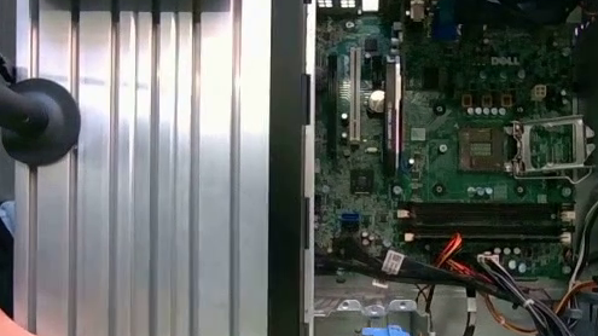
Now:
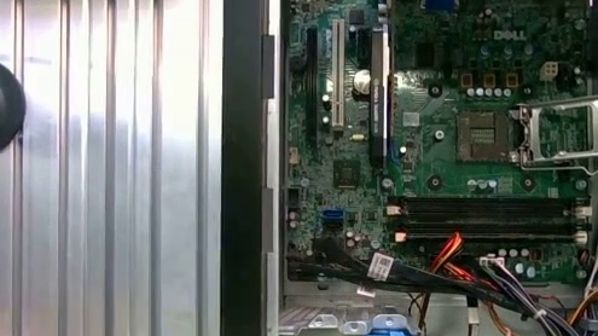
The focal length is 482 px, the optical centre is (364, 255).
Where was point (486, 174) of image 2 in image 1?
[483, 182]
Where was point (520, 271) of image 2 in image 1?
[512, 267]
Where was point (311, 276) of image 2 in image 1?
[330, 270]
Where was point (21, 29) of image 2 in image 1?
[76, 54]
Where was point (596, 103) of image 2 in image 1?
[579, 121]
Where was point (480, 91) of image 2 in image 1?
[478, 110]
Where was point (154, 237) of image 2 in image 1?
[192, 236]
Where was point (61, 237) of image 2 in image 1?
[111, 236]
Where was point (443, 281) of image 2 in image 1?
[447, 274]
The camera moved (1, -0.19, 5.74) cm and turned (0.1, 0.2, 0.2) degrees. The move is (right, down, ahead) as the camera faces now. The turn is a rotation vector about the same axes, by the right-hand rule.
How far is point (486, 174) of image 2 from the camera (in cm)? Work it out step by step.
Same point in image 1: (483, 182)
Lens distortion: small
With the camera's turn undone = (483, 182) rotated by (-0.1, -0.2, -0.2) degrees = (481, 183)
Disparity in y = 183 - 174 = 9 px, too small to triangulate
Estimated depth: about 38.7 cm
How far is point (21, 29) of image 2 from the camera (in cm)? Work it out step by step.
Same point in image 1: (76, 54)
Lens distortion: too large to triangulate
Estimated depth: about 40.5 cm
